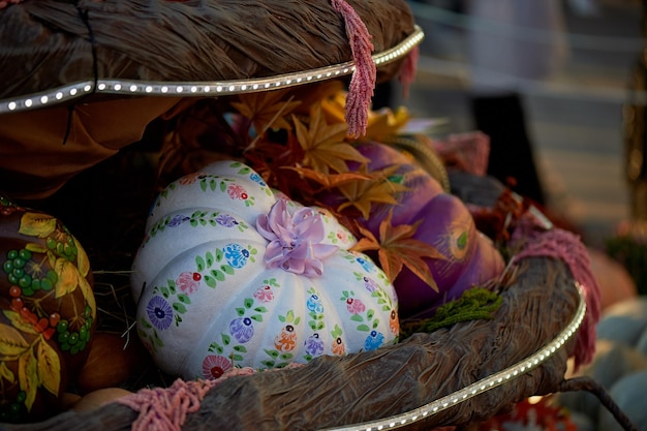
(1) Jaw opening for the pink yarn fringe at (578,270)? I need it in m.
Solution: 0.07 m
(2) Find the true width of the white painted pumpkin at (251,279). I need it in m.
Solution: 0.24 m
(3) Give me the depth of the orange pumpkin at (111,362). I need it in m.
Solution: 1.28 m
(4) checking depth order, the pink yarn fringe at (578,270) or the white painted pumpkin at (251,279) nearer the camera?
Solution: The white painted pumpkin
(5) Let me know the length of the dried autumn leaf at (400,250). I need it in m.
Solution: 0.10 m
